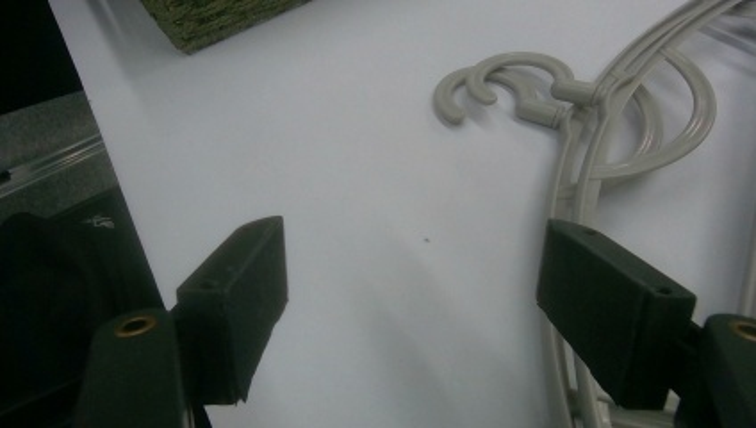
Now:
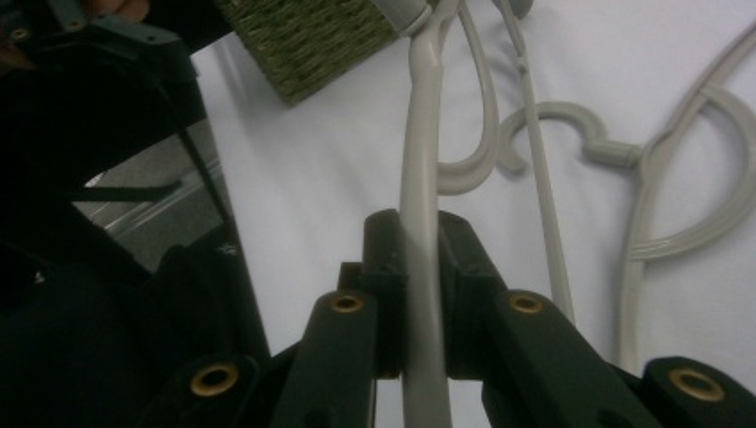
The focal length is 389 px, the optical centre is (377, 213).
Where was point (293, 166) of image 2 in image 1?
[191, 116]
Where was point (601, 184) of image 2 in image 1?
[529, 139]
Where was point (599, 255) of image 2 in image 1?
[535, 202]
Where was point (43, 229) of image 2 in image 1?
out of view
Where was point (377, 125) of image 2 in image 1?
[295, 78]
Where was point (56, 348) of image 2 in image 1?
out of view
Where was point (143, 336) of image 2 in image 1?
out of view
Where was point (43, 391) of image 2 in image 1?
out of view
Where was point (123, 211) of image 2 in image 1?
out of view
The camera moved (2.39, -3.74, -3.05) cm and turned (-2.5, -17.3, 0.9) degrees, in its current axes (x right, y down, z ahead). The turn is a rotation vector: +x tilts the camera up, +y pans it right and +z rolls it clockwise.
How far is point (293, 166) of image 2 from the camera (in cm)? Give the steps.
In image 1: (191, 116)
Lens distortion: small
Corrected for the turn = (191, 116) rotated by (2.5, 17.3, -0.9) degrees = (318, 109)
Disparity in y = 109 − 166 = -57 px
Pixels from centre = 109 − 213 = -104 px
Depth = (focal length × move down − pixels from centre × move ahead) / disparity = (389 × (-3.74) − (-104) × (-3.05)) / (-57) = (-1454.86 − 317.2) / (-57) = -1772.06 / (-57) = 31.1 cm
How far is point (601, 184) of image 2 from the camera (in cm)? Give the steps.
In image 1: (529, 139)
Lens distortion: small
Corrected for the turn = (529, 139) rotated by (2.5, 17.3, -0.9) degrees = (689, 101)
Disparity in x = 689 − 601 = 88 px
Pixels from centre = 689 − 377 = 312 px
Depth = (focal length × move right − pixels from centre × move ahead) / disparity = (389 × 2.39 − 312 × (-3.05)) / 88 = (929.71 − (-951.6)) / 88 = 1881.31 / 88 = 21.4 cm
